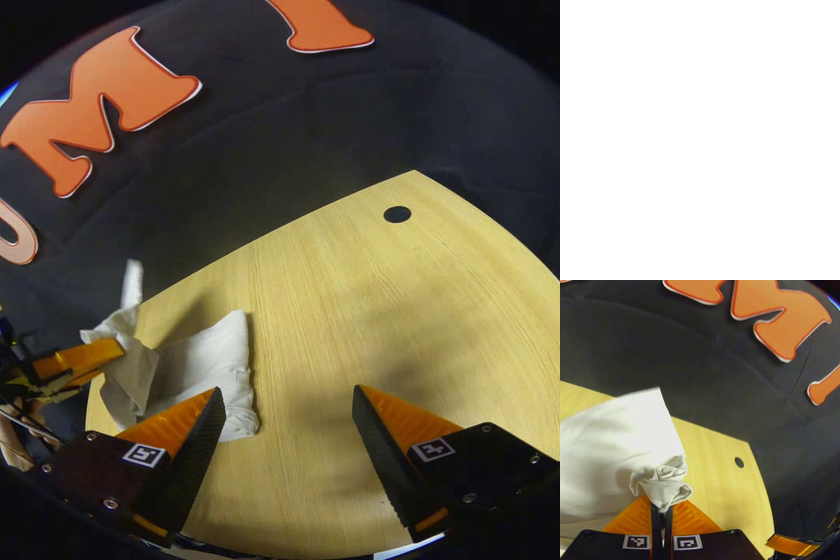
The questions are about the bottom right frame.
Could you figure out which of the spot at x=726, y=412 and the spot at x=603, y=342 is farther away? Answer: spot at x=726, y=412
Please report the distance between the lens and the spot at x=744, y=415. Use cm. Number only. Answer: 54.8
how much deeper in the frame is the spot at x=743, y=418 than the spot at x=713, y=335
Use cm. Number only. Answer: 27.4
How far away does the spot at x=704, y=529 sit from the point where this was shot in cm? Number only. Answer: 7.3
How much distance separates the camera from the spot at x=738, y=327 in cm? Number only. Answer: 27.9
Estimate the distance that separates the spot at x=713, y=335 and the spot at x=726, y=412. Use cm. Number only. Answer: 29.8
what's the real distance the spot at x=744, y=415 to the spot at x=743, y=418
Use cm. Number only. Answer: 2.5
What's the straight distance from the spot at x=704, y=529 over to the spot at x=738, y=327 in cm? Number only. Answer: 37.8
